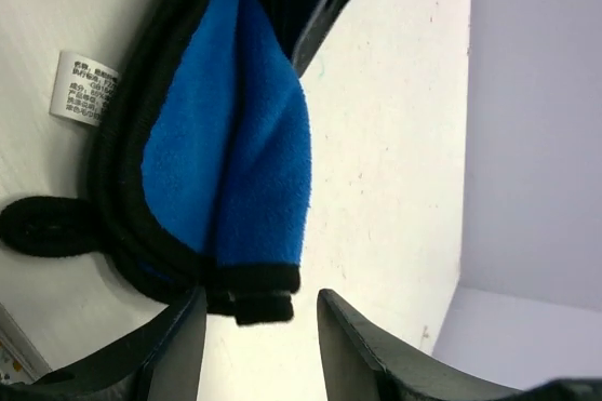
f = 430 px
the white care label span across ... 18mm.
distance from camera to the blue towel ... 163mm.
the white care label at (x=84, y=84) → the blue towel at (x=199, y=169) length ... 48mm.
